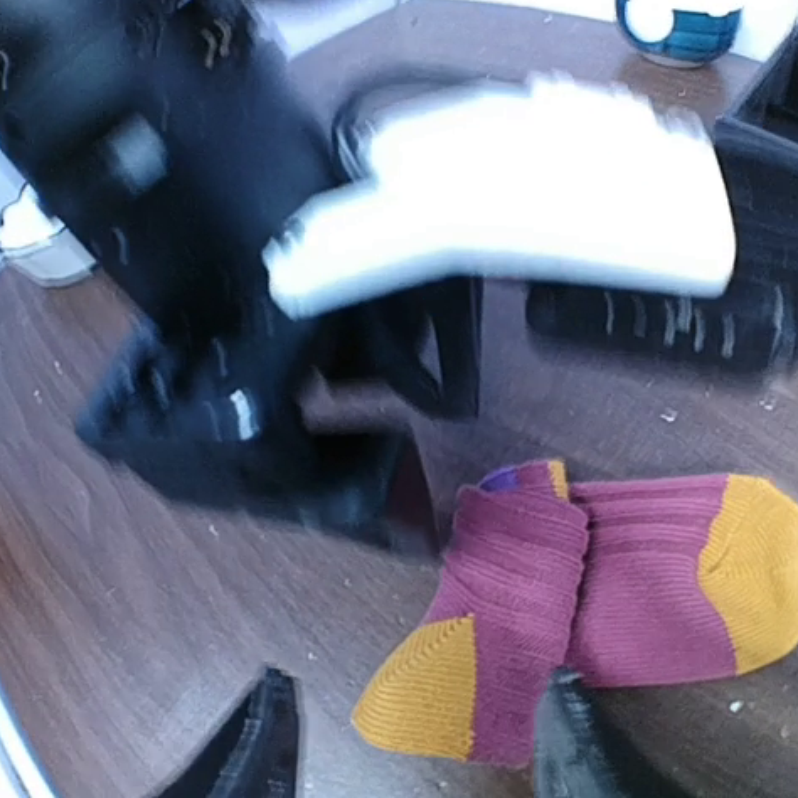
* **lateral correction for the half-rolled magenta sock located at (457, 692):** right
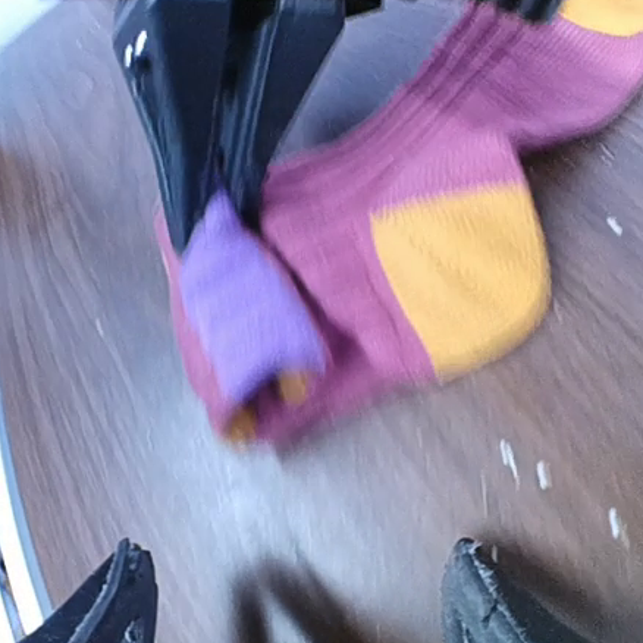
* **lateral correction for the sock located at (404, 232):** right
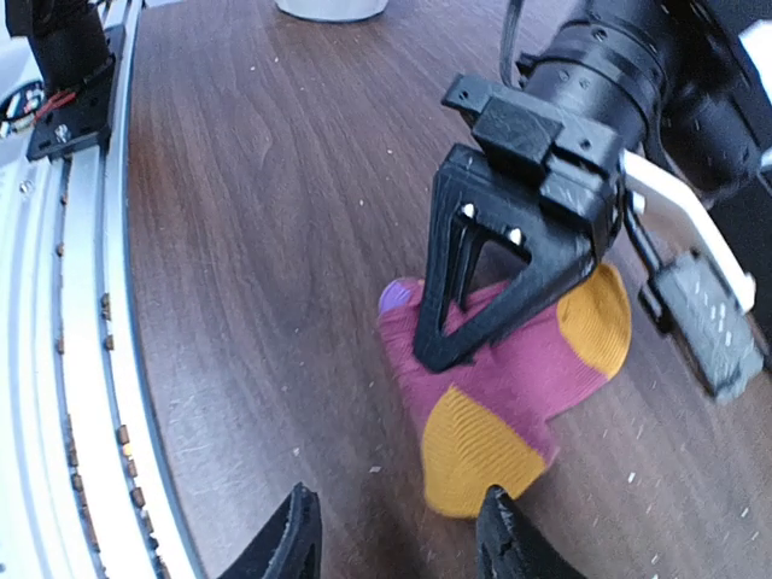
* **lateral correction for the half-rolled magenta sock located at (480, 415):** right
